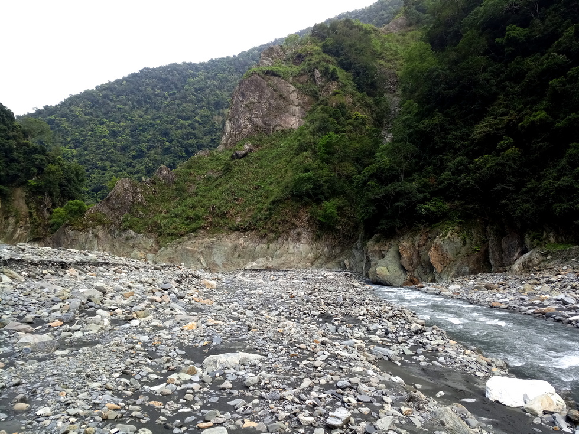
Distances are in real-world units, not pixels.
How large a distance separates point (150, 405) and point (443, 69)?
3290 cm

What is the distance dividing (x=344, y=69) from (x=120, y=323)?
2500 inches

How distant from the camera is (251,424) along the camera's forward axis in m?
4.04

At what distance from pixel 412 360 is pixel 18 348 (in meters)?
8.37

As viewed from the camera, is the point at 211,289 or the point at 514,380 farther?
the point at 211,289

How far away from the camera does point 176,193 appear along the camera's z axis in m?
47.7

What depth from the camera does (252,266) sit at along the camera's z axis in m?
36.0

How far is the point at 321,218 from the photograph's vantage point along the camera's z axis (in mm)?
35969

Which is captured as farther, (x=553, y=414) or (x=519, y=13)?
(x=519, y=13)

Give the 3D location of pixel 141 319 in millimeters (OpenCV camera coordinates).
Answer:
(-3912, 2702, 8023)

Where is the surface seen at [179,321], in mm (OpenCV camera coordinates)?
(-2931, 2797, 8117)

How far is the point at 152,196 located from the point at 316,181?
25.5m

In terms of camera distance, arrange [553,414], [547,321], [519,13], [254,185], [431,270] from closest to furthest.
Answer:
[553,414] < [547,321] < [431,270] < [519,13] < [254,185]

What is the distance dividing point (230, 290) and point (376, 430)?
1202cm

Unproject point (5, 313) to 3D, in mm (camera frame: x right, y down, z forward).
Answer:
(-6718, 2288, 7168)

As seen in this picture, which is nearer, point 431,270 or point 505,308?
point 505,308

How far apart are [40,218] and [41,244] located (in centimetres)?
526

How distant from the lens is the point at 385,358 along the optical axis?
291 inches

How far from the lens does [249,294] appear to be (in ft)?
47.0

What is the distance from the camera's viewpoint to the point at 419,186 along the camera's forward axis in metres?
25.4

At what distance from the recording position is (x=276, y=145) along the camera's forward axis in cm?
5319

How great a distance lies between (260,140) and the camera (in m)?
55.3

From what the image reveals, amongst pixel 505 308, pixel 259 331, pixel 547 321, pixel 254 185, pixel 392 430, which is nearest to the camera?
pixel 392 430
